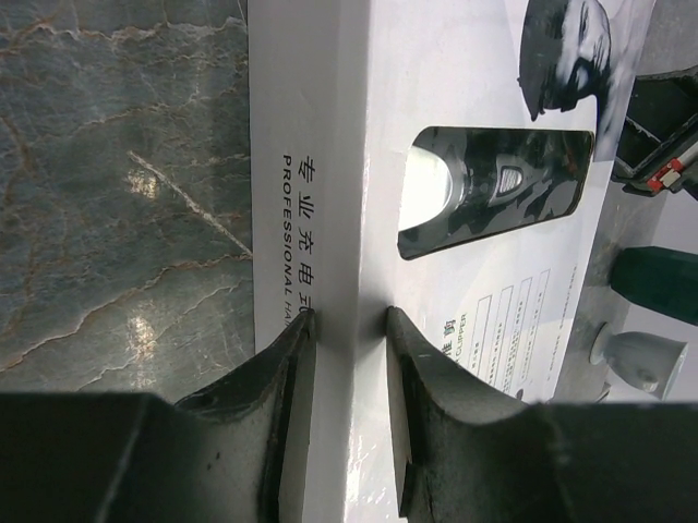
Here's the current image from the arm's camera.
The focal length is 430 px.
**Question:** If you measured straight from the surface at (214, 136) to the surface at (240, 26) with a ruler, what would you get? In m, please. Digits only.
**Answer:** 0.038

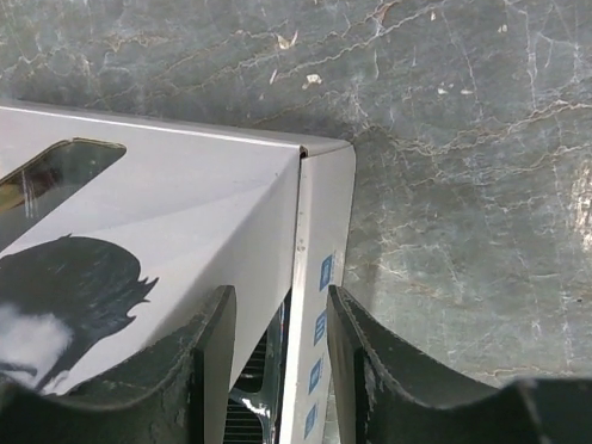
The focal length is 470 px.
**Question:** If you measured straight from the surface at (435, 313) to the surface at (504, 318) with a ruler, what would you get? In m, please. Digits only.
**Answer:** 0.033

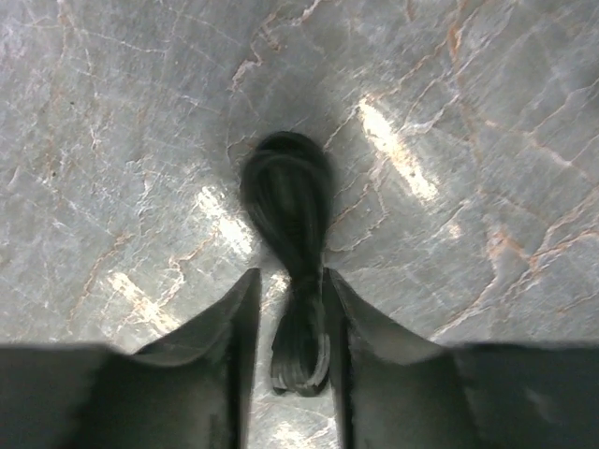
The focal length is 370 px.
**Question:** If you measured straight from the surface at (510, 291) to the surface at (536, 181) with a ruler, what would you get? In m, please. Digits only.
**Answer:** 0.049

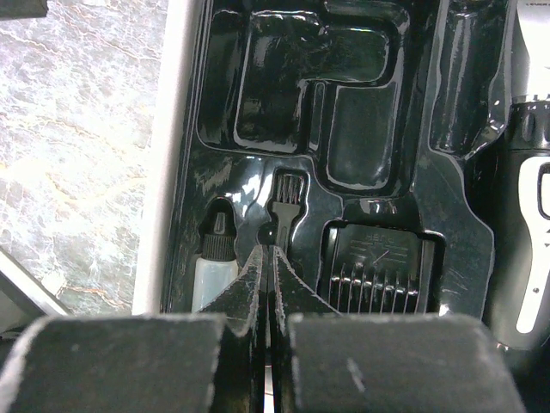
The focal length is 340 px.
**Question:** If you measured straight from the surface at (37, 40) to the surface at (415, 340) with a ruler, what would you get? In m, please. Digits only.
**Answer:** 0.293

